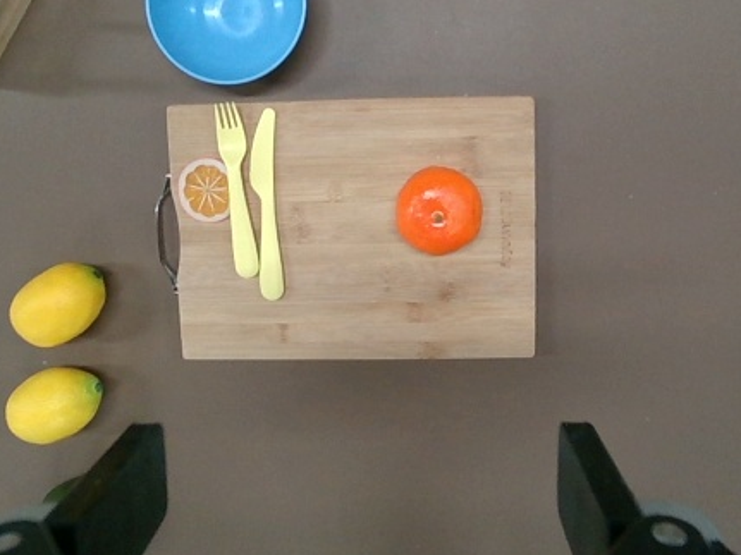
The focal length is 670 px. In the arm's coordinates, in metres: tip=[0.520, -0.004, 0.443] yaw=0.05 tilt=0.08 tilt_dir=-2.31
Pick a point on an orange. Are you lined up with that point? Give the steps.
Orange: pixel (440, 208)
Spot straight below the gripper: (419, 194)
Gap right in the image ≈ 0.017 m
Gap up in the image ≈ -0.011 m
Image right, in the arm's axes = (cos(yaw), sin(yaw)) = (cos(0.05), sin(0.05)) = (0.999, 0.050)
Image up, in the arm's axes = (-sin(yaw), cos(yaw)) = (-0.050, 0.999)
Move = gap right × image right + gap up × image up = 0.017 × (0.999, 0.050) + (-0.011) × (-0.050, 0.999) = (0.018, -0.010) m
New position = tip + move = (0.520, -0.004) + (0.018, -0.010) = (0.538, -0.014) m
Distance to move = √(0.018² + (-0.010)²) = 0.021 m
Lined up (within 0.02 m)? 0.021 ≥ 0.02, so no
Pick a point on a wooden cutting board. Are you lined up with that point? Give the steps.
Wooden cutting board: pixel (368, 298)
Spot straight below the gripper: (419, 194)
Gap right in the image ≈ -0.050 m
Gap up in the image ≈ -0.103 m
Image right, in the arm's axes = (cos(yaw), sin(yaw)) = (cos(0.05), sin(0.05)) = (0.999, 0.050)
Image up, in the arm's axes = (-sin(yaw), cos(yaw)) = (-0.050, 0.999)
Move = gap right × image right + gap up × image up = -0.050 × (0.999, 0.050) + (-0.103) × (-0.050, 0.999) = (-0.045, -0.105) m
New position = tip + move = (0.520, -0.004) + (-0.045, -0.105) = (0.475, -0.109) m
Distance to move = √((-0.045)² + (-0.105)²) = 0.114 m
Lined up (within 0.02 m)? 0.114 ≥ 0.02, so no
